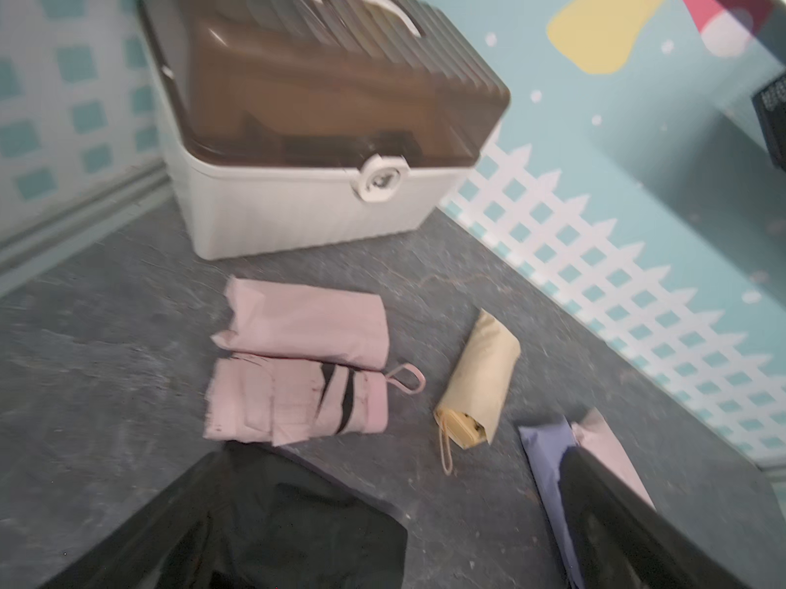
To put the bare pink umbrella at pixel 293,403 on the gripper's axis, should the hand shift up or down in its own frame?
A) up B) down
B
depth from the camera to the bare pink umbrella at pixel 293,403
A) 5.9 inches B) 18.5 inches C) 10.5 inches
C
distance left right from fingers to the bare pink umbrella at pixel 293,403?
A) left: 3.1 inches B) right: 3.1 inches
A
